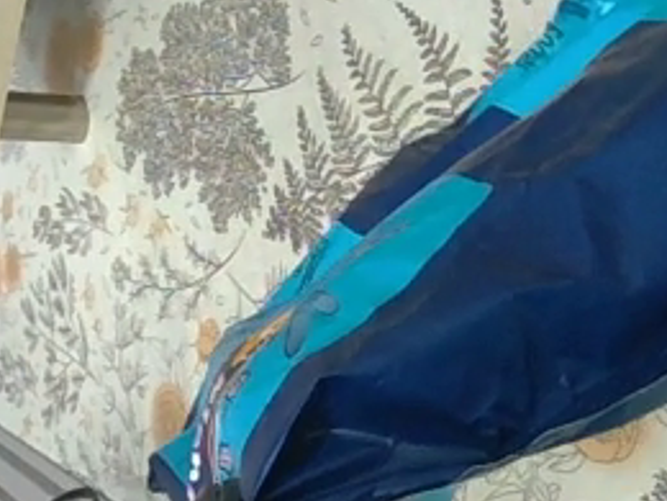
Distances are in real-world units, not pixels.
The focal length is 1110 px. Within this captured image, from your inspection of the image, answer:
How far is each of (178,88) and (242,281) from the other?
0.099 meters

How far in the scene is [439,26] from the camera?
14.03 inches

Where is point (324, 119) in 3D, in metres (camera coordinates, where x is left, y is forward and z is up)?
(0.004, 0.406, 0.046)

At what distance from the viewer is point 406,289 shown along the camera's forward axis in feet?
0.413

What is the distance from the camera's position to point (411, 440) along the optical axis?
0.120 metres

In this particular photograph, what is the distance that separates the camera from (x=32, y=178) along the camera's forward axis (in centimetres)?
64.4

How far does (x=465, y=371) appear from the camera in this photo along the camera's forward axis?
4.70 inches

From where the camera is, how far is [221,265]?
1.531 ft

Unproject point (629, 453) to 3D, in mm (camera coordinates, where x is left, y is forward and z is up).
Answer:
(-78, 294, -54)

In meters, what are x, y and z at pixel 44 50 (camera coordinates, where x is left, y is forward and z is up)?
(0.162, 0.624, 0.110)

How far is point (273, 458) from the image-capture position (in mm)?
119

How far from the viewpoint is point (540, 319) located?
12.0cm

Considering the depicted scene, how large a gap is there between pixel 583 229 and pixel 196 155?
1.227 feet

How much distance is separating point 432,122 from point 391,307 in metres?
0.240

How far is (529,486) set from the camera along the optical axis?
325mm
